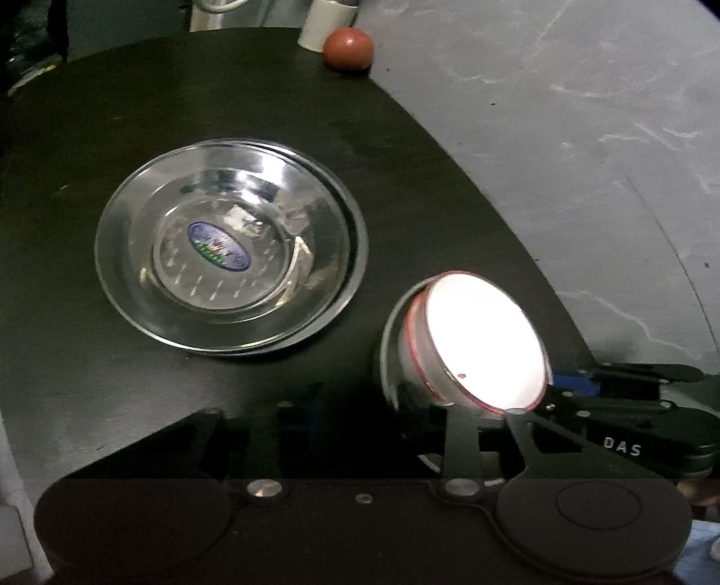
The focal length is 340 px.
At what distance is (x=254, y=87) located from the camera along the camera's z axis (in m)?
0.304

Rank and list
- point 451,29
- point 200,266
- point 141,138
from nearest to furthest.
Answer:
point 200,266 < point 141,138 < point 451,29

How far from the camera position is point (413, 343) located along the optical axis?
0.163 metres

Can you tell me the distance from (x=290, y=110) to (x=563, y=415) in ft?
1.179

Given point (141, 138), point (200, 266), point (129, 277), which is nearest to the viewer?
point (129, 277)

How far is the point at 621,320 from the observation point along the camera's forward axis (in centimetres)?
28.2

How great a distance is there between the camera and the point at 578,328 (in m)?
0.329

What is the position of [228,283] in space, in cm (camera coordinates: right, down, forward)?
(-8.4, -1.6, 19.5)

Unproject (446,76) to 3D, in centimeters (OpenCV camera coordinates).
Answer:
(9.7, -28.0, 32.5)

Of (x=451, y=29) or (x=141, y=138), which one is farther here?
(x=451, y=29)

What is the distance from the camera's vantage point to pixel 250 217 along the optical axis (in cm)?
22.0

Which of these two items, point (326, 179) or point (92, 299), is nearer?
point (92, 299)

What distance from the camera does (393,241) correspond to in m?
0.272

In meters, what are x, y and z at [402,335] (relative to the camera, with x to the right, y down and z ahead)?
(0.019, 0.013, 0.167)

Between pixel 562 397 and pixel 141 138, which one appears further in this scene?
pixel 141 138

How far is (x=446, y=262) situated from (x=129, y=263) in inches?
9.59

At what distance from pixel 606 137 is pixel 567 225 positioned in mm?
106

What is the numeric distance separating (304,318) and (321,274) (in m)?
0.039

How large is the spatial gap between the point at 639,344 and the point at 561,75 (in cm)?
28.8

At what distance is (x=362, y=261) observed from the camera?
21.0 centimetres

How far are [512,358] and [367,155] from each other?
241 millimetres

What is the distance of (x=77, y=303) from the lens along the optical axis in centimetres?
15.6

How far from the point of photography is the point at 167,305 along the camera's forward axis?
16.7 centimetres
